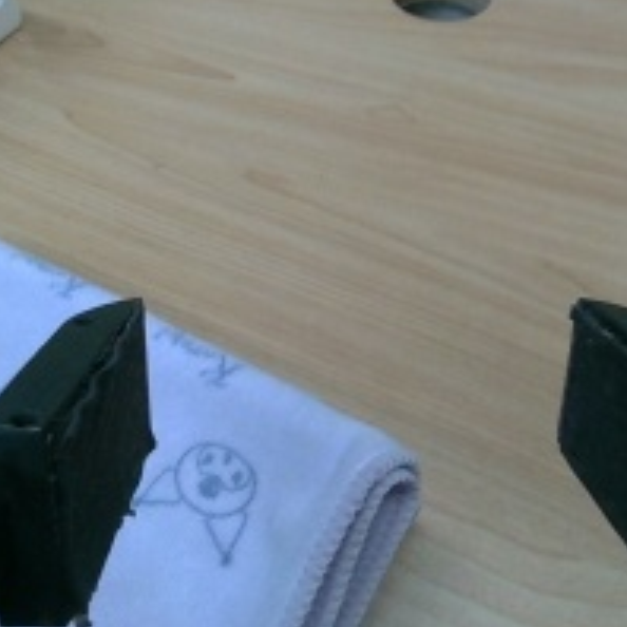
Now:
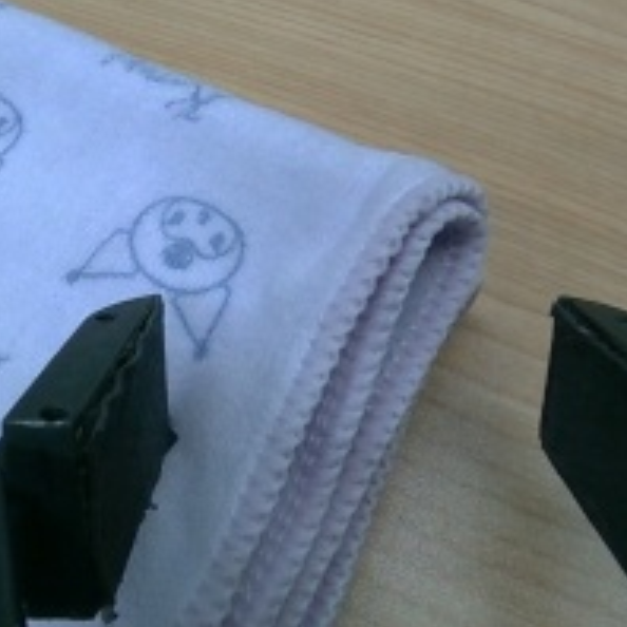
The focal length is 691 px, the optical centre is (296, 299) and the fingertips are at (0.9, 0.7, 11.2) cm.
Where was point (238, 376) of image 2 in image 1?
[253, 583]
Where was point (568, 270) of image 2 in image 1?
[486, 487]
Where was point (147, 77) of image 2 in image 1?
[187, 350]
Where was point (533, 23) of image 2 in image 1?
[465, 283]
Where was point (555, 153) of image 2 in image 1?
[479, 392]
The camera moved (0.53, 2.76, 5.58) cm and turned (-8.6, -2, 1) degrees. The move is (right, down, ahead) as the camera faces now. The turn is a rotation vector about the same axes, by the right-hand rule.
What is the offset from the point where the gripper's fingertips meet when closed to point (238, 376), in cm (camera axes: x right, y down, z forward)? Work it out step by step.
Match in image 1: (253, 583)
Lens distortion: small
Corrected for the turn = (253, 583) rotated by (8.6, 2, -1) degrees = (283, 468)
Shift in y = 468 - 376 = 92 px
Pixels from centre = 468 - 299 = 169 px
Depth = (focal length · move down - pixels from centre · move ahead) / shift = (691 · 2.76 - 169 · 5.58) / 92 = (1907.16 - 943.02) / 92 = 964.14 / 92 = 10.5 cm
Right of the camera = (x - centre x) · depth / focal length = (238 - 296) · 10.5 / 691 = -0.9 cm
Down from the camera = (y - centre y) · depth / focal length = (376 - 299) · 10.5 / 691 = 1.2 cm
Offset = (right, down, depth) - fingertips = (-0.9, 1.2, 10.5) - (0.9, 0.7, 11.2) = (-1.8, 0.5, -0.7) cm
Between the fingers? yes
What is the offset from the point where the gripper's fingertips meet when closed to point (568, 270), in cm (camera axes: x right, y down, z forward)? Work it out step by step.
Match in image 1: (486, 487)
Lens distortion: small
Corrected for the turn = (486, 487) rotated by (8.6, 2, -1) degrees = (509, 377)
Shift in y = 377 - 270 = 107 px
Pixels from centre = 377 - 299 = 78 px
Depth = (focal length · move down - pixels from centre · move ahead) / shift = (691 · 2.76 - 78 · 5.58) / 107 = (1907.16 - 435.24) / 107 = 1471.92 / 107 = 13.8 cm
Right of the camera = (x - centre x) · depth / focal length = (568 - 296) · 13.8 / 691 = 5.4 cm
Down from the camera = (y - centre y) · depth / focal length = (270 - 299) · 13.8 / 691 = -0.6 cm
Offset = (right, down, depth) - fingertips = (5.4, -0.6, 13.8) - (0.9, 0.7, 11.2) = (4.5, -1.3, 2.6) cm
Between the fingers? no
